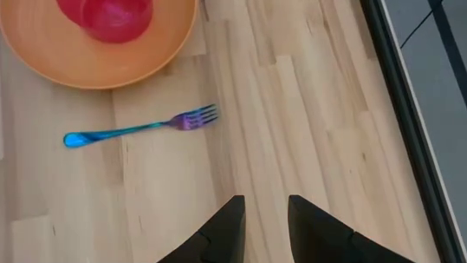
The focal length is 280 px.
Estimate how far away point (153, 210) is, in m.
0.348
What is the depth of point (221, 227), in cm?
7.7
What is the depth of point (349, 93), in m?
0.406
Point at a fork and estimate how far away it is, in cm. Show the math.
Position in the image: (192, 120)
Edges: (65, 144), (217, 114)
Span in the image = √((217 − 65)² + (144 − 114)²) = 155 px
True span ≈ 19.6 cm
Depth = focal length × true span / span in the image = 280 × 19.6 / 155 = 35.4 cm
